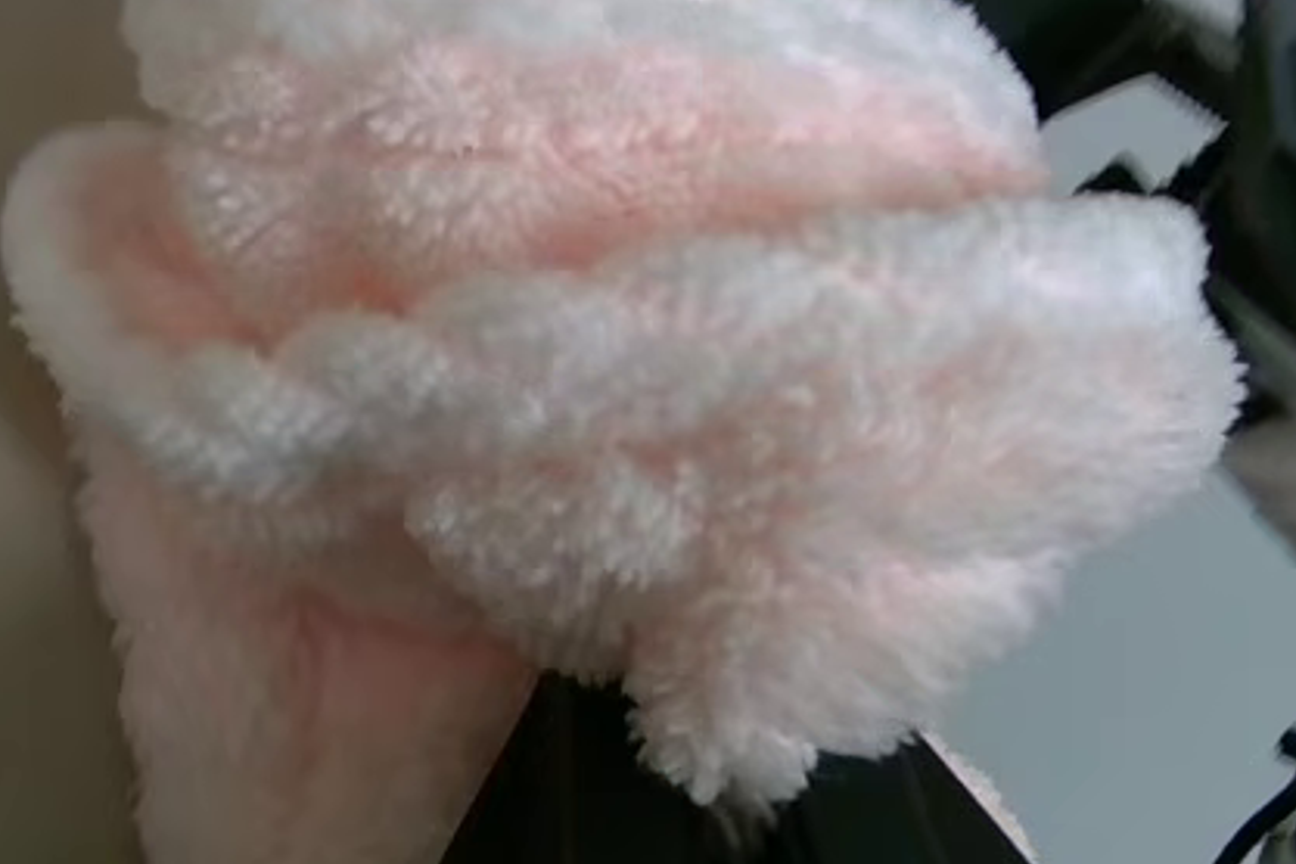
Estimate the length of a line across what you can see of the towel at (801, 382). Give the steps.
Actual span ≈ 7.4 cm
Edge pixels: (89, 531), (1200, 299)
Span in the image = √((1200 − 89)² + (531 − 299)²) = 1135 px
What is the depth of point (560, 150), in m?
0.071
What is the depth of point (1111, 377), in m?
0.065
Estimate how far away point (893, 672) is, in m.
0.064
